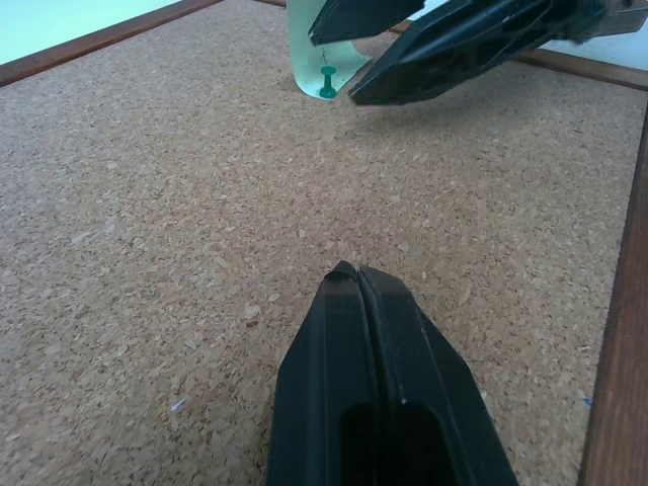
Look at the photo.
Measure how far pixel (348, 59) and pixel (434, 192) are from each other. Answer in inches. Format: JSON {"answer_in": 4.1}
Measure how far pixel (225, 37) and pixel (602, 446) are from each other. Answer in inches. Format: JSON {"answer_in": 9.6}
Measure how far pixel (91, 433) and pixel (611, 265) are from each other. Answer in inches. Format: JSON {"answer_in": 5.5}
